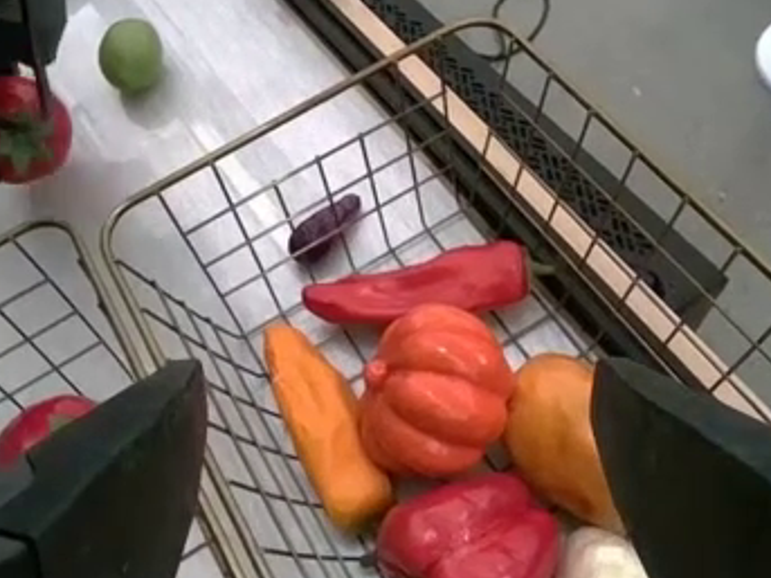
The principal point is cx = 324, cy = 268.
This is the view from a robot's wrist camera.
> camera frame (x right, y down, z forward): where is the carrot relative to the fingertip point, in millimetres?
-22, 44, 275
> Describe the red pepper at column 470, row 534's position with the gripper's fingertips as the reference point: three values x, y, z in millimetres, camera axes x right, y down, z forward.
47, 92, 199
